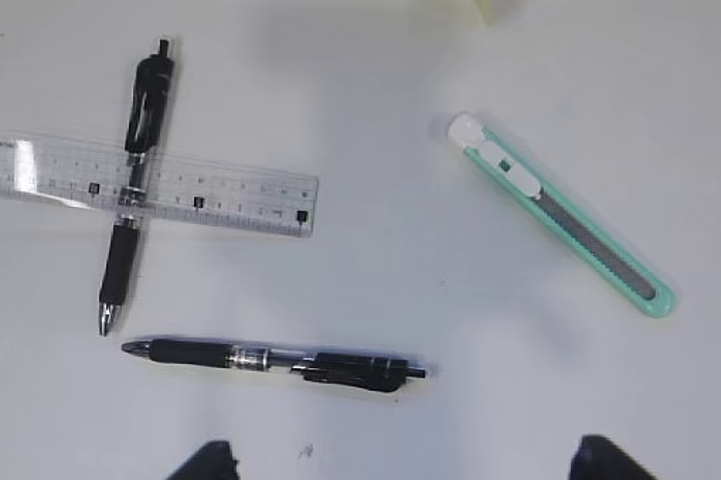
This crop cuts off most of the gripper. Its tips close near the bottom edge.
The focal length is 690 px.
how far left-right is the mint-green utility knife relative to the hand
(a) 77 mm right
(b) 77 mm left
(a) 77 mm right
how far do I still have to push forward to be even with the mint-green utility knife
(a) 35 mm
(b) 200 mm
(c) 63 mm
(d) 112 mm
(b) 200 mm
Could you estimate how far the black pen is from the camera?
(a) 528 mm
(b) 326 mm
(b) 326 mm
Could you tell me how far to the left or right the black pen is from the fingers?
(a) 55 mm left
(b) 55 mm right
(a) 55 mm left
